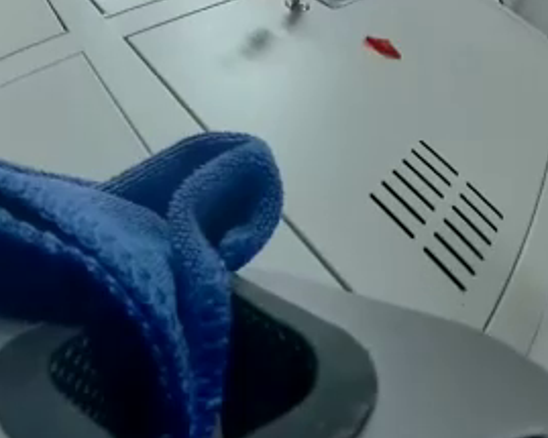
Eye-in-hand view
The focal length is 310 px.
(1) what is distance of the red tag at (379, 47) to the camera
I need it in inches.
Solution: about 8.3 inches
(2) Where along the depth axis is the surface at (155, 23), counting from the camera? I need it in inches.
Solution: about 6.9 inches
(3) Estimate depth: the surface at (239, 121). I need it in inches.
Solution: about 6.3 inches
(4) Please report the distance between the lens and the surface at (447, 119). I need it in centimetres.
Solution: about 19.5 centimetres
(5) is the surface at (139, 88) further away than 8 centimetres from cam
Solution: yes
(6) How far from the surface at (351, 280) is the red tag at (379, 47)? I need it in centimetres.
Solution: about 17.3 centimetres
